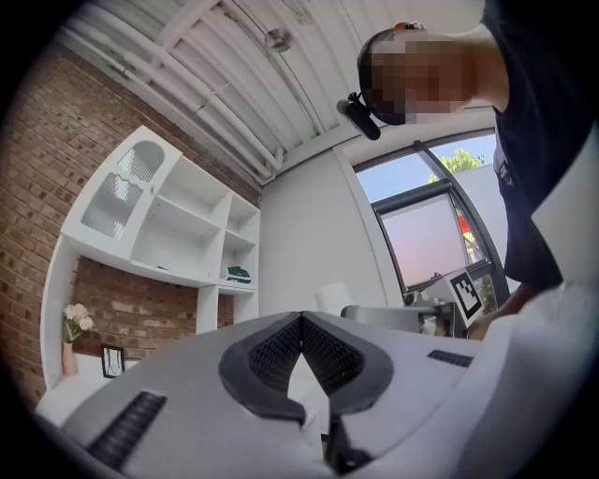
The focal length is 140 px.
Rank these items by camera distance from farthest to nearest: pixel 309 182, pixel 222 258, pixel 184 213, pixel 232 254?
pixel 309 182
pixel 232 254
pixel 222 258
pixel 184 213

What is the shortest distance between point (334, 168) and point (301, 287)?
49.07 inches

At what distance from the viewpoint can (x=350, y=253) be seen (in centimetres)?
101.7

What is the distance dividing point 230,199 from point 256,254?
443 mm

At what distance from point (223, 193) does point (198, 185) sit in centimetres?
18.2

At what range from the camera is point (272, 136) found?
5.023 ft

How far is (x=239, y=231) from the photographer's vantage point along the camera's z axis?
1.203 metres

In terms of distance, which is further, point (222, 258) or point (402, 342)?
point (222, 258)

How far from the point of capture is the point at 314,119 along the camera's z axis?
4.439 feet

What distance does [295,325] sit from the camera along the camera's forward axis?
0.310 feet

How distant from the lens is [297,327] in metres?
0.096

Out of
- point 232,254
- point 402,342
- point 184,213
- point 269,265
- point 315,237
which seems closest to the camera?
point 402,342

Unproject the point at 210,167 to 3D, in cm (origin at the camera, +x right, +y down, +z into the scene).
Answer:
(-90.0, -71.3, 118.4)

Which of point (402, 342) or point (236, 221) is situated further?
point (236, 221)

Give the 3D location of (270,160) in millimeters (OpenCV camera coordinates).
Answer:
(-319, -859, 1405)

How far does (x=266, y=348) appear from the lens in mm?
64

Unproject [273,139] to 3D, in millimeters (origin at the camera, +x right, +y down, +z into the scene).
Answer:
(-340, -1278, 1580)

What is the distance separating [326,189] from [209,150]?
1314mm

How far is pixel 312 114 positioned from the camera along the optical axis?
1.304m

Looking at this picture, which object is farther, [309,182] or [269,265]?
[309,182]

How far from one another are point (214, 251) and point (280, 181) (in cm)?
135.8

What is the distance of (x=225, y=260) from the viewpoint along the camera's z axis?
0.996 m

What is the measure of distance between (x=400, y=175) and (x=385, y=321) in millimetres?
1848
